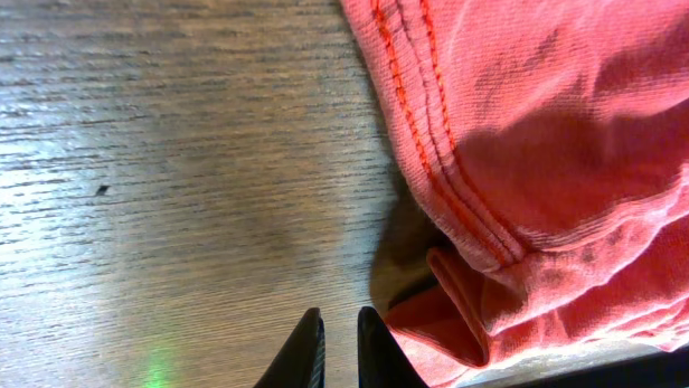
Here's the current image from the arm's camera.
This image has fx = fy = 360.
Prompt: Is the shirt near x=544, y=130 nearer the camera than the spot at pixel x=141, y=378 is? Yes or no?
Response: yes

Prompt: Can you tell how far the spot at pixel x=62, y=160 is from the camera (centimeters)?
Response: around 6.3 centimeters

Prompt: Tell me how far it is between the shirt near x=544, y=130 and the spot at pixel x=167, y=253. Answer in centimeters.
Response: around 8.6 centimeters

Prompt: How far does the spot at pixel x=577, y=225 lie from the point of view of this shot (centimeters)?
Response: around 6.9 centimeters

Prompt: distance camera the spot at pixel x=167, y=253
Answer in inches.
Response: around 3.3 inches

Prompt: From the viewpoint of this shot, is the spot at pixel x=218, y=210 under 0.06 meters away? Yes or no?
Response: no

